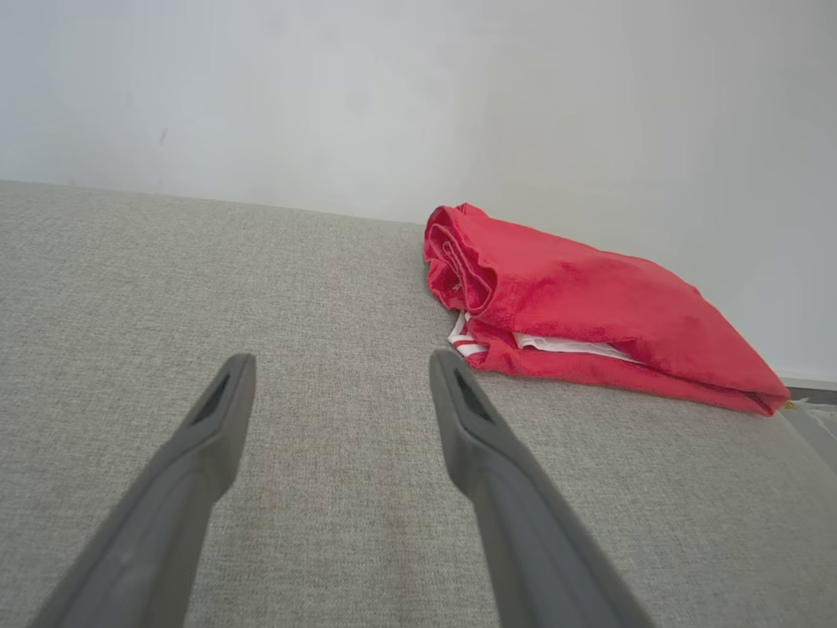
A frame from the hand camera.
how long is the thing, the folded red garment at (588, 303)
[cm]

I'd put the folded red garment at (588, 303) at 22.2 centimeters.

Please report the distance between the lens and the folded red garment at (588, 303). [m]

The folded red garment at (588, 303) sits about 0.246 meters away.

